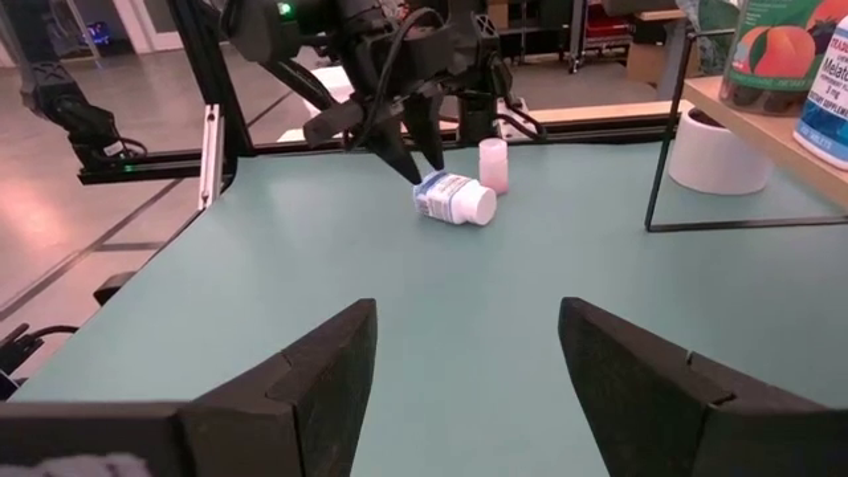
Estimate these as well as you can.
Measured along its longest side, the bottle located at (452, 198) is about 9.3 centimetres.
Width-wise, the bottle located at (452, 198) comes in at 5.4 centimetres.
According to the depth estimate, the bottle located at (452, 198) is 45.9 centimetres from the camera.
